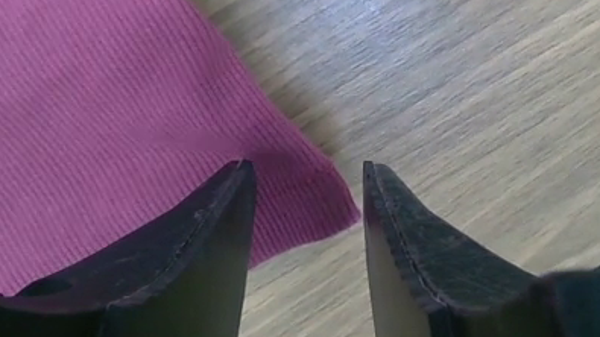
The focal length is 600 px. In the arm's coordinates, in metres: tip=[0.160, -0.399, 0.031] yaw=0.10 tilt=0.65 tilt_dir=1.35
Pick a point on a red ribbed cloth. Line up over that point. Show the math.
Red ribbed cloth: pixel (41, 94)
Going straight down, the gripper lands at: (297, 157)
Gap right in the picture: about -0.063 m
Gap up in the picture: about 0.020 m
Picture right, in the arm's axes = (cos(yaw), sin(yaw)) = (cos(0.10), sin(0.10)) = (0.995, 0.100)
Picture up, in the arm's axes = (-sin(yaw), cos(yaw)) = (-0.100, 0.995)
Move = gap right * picture right + gap up * picture up = -0.063 * (0.995, 0.100) + 0.020 * (-0.100, 0.995) = (-0.065, 0.014) m
New position = tip + move = (0.160, -0.399) + (-0.065, 0.014) = (0.095, -0.385) m
Distance to move = sqrt((-0.065)^2 + 0.014^2) = 0.066 m
Lined up before moving (within 0.02 m)? 0.066 >= 0.02, so no
